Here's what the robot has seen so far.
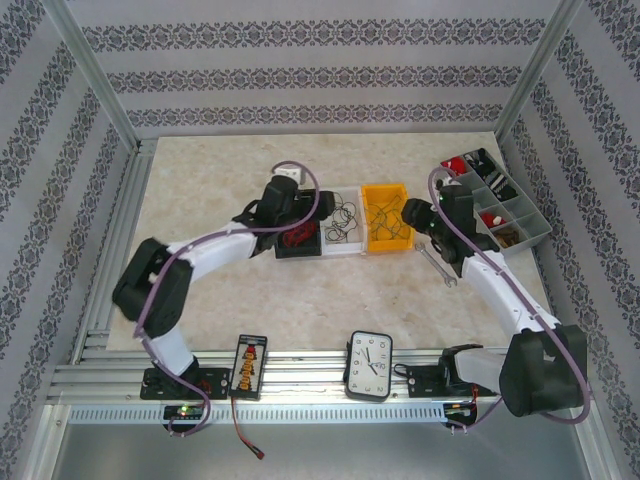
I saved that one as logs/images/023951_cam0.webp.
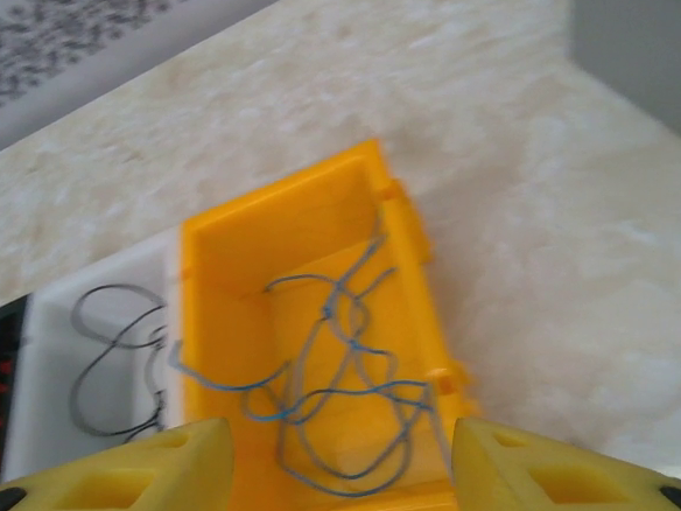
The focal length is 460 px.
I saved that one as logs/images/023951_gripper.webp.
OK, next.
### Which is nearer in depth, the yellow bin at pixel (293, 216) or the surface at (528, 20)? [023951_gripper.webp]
yellow bin at pixel (293, 216)

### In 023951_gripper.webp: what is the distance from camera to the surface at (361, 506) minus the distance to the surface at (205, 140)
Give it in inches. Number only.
-8.2

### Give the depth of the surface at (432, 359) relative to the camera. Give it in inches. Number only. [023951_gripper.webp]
6.8

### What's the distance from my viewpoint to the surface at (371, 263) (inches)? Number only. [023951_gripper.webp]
11.1

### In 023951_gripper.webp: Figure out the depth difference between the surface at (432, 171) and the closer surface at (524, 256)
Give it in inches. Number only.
1.8

